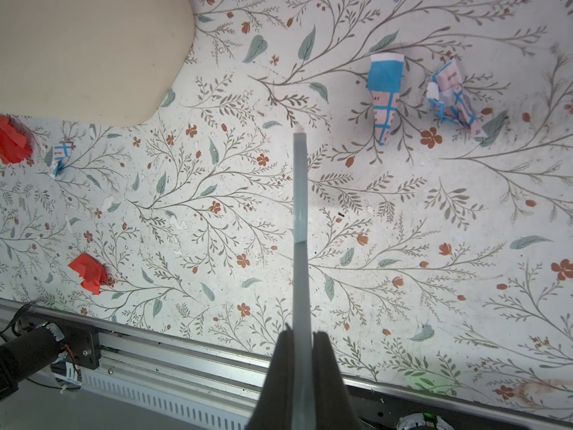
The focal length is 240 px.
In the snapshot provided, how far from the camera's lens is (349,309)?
27.6cm

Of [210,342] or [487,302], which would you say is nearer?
[487,302]

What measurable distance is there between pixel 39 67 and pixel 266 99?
0.617ft

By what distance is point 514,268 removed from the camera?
212mm

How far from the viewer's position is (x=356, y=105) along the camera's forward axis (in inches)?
9.50

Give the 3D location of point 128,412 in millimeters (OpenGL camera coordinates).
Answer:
(-268, -318, -444)

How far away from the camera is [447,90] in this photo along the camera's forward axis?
0.673ft

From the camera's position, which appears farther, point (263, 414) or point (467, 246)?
point (467, 246)

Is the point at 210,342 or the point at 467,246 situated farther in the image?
the point at 210,342

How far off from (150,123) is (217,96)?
0.110 metres

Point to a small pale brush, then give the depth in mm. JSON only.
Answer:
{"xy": [301, 223], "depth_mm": 117}

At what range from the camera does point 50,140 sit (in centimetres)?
41.3

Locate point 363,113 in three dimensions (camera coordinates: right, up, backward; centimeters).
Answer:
(8.0, 9.8, -24.0)

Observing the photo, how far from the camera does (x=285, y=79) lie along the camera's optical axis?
0.863ft

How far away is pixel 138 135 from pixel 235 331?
286 millimetres

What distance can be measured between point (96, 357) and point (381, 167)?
537 millimetres

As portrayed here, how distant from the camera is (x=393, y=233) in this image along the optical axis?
0.246 m

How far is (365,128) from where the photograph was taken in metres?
0.241
